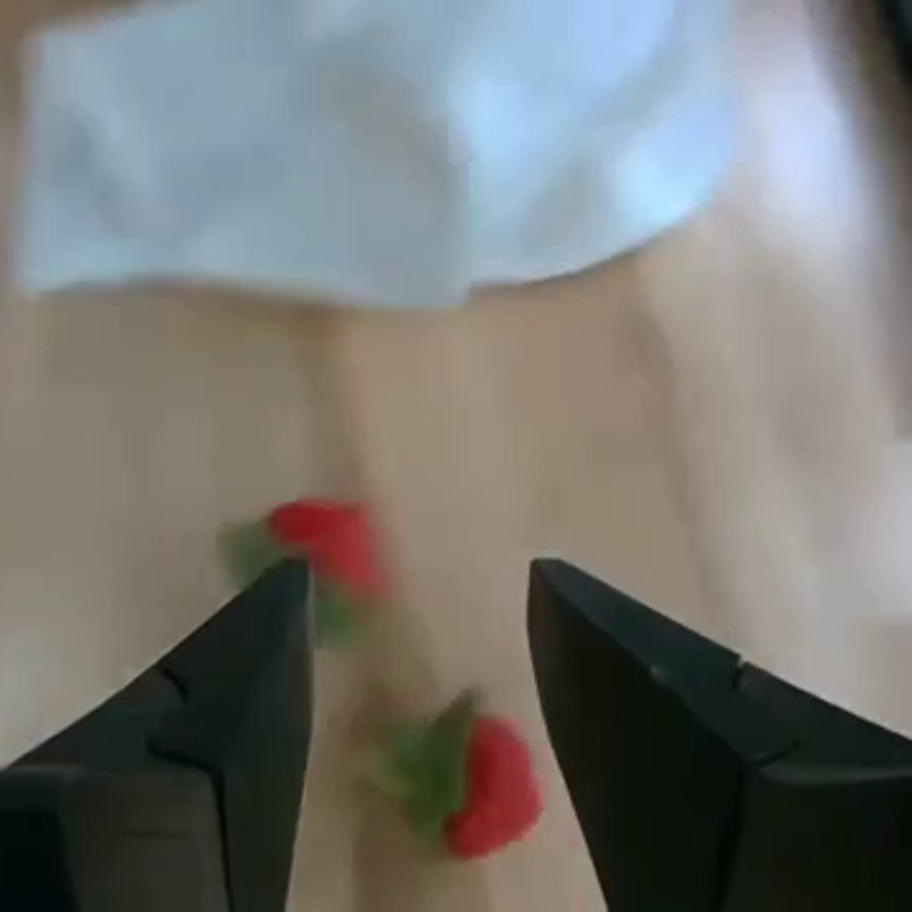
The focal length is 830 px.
Relative to my gripper, is the white cloth near <335, 150> on the left or the right?
left
Relative to my gripper, is the red strawberry near <500, 811> on the left or the right?
right
What's the approach distance from the fingertips to the red strawberry near <500, 811> in meters? Number only.
0.047
